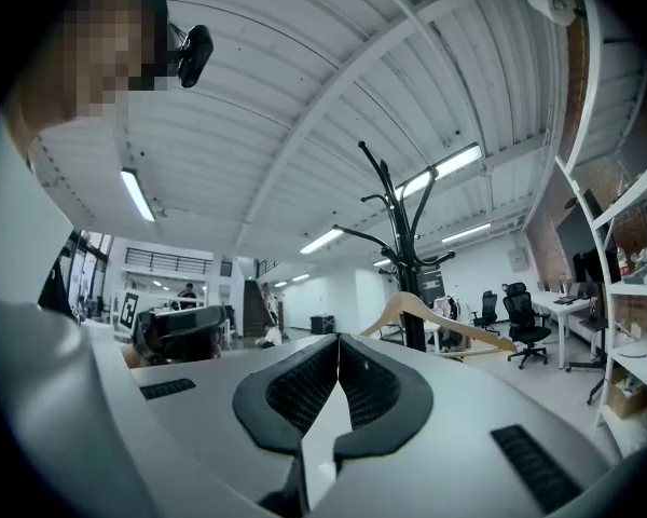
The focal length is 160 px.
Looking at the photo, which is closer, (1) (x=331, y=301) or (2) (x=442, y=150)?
(2) (x=442, y=150)

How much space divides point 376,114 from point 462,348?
12.975 feet

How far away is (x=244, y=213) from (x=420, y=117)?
294.7cm

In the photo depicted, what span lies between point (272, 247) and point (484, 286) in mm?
6208

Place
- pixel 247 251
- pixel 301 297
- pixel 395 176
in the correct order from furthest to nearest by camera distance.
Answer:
pixel 301 297 > pixel 247 251 > pixel 395 176

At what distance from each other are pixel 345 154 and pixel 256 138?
39.78 inches

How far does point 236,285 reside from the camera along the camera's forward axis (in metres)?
5.131

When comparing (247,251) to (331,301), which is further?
(331,301)

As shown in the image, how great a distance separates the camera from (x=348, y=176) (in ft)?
6.696

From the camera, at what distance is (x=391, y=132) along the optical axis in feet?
4.470

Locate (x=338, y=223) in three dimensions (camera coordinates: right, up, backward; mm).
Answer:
(298, 727, -3306)

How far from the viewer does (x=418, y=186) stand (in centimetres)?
161.4

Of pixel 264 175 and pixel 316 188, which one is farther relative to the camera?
pixel 316 188

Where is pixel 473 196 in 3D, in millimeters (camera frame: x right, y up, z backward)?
(2851, 1192, -2262)

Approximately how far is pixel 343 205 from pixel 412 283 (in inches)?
98.48

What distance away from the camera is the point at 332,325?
5039mm

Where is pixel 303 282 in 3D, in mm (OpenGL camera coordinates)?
(-720, -834, -5817)

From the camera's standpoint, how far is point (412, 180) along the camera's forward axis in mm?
1551

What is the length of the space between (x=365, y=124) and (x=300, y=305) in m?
5.508

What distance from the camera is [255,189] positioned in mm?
2206

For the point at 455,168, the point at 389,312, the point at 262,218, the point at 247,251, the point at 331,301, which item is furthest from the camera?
the point at 331,301

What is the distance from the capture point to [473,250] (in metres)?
3.780

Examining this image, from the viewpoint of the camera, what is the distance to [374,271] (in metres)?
5.016
